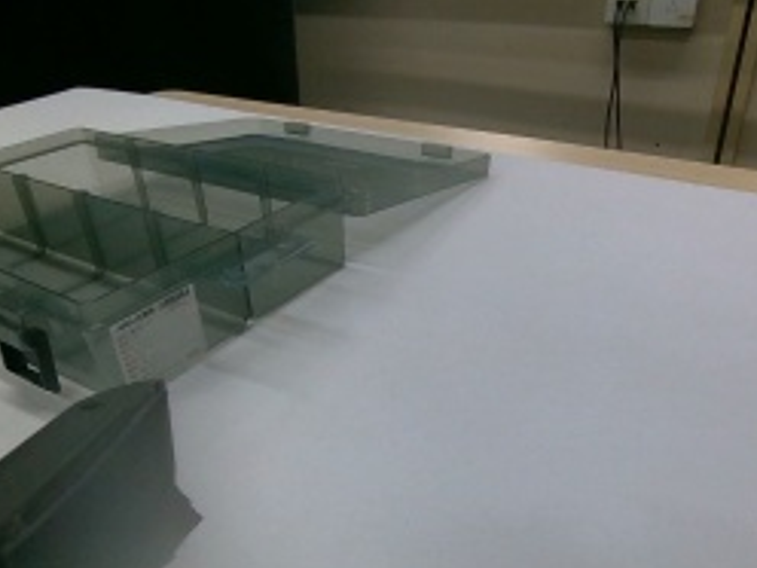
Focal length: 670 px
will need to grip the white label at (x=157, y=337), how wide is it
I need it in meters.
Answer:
0.032 m.
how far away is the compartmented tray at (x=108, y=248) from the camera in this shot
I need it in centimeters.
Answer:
30.1 cm.
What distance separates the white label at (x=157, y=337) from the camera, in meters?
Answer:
0.227 m.
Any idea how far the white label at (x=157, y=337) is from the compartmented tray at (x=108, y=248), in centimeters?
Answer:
9.9 cm.
